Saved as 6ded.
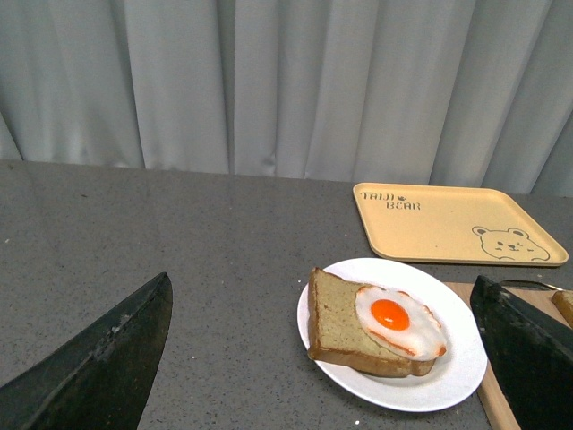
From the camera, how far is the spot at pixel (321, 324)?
approximately 0.36 metres
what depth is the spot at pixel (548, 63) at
approximately 0.62 metres
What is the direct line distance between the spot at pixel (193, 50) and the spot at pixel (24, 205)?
approximately 0.39 metres
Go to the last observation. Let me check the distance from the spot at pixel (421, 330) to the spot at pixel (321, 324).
approximately 0.11 metres
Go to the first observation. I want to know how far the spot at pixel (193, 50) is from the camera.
approximately 0.60 metres
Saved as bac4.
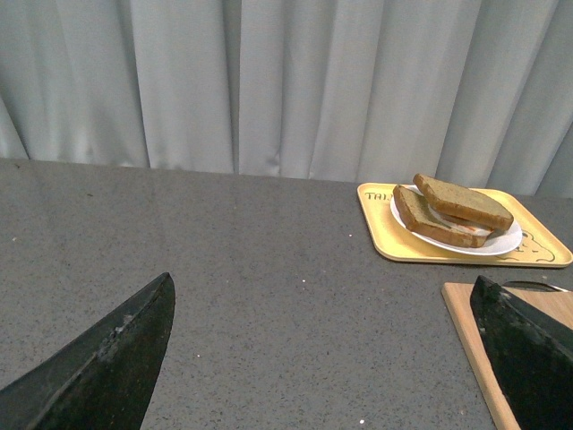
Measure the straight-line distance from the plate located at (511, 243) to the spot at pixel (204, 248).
approximately 0.46 metres
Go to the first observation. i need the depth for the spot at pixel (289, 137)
approximately 0.69 metres
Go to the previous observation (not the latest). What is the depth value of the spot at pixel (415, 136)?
approximately 0.68 metres
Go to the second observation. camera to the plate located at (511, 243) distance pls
approximately 0.53 metres
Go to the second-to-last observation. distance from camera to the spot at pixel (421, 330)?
approximately 0.38 metres
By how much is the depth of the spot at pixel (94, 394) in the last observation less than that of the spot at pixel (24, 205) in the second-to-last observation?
0.54 metres
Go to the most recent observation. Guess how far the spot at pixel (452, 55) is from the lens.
approximately 0.60 metres
